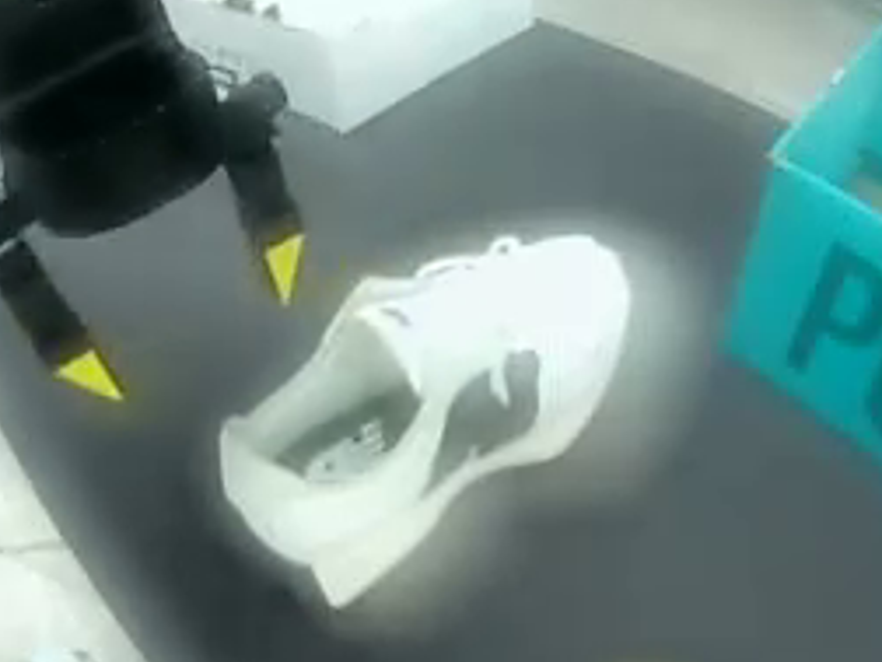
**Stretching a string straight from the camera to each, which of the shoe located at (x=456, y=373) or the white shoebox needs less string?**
The shoe.

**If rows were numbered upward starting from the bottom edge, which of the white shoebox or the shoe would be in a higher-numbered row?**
The white shoebox.

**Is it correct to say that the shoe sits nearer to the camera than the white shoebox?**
Yes.

